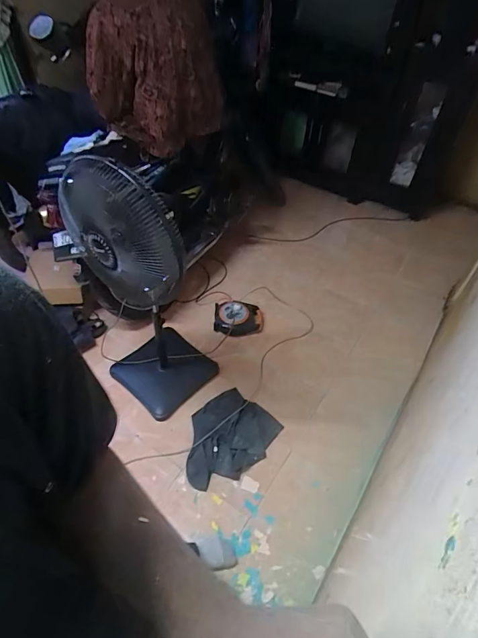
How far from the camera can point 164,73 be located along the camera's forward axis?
128.7 centimetres

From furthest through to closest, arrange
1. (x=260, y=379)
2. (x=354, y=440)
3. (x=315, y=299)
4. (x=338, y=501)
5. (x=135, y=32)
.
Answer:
(x=315, y=299) > (x=260, y=379) > (x=354, y=440) > (x=338, y=501) > (x=135, y=32)

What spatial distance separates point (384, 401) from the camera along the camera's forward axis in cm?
165.8

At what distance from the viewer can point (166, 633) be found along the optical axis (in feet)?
0.841

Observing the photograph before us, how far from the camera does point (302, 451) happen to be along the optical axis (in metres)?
1.558

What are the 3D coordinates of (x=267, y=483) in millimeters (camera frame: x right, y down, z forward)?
(105, 606, 1476)

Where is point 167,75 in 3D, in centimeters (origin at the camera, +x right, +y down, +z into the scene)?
(-23.1, -78.7, 129.2)

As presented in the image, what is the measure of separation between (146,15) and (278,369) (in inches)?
53.42

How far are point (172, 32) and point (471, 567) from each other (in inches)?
57.56

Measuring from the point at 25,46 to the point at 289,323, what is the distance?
174.8 cm

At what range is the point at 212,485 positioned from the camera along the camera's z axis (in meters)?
1.472

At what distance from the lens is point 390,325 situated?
2.049m

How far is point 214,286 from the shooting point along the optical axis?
6.704 ft

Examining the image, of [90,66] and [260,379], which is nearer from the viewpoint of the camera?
[90,66]

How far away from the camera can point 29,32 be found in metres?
1.760

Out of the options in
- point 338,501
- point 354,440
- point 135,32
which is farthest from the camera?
point 354,440

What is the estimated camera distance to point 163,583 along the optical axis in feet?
0.915

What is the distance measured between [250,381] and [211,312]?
41.3cm

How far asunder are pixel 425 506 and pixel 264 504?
83.0 cm

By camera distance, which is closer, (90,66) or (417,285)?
(90,66)

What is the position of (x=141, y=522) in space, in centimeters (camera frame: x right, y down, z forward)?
(-8.1, 16.9, 33.3)

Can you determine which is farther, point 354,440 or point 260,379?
point 260,379

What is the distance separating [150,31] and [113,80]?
23.1 cm
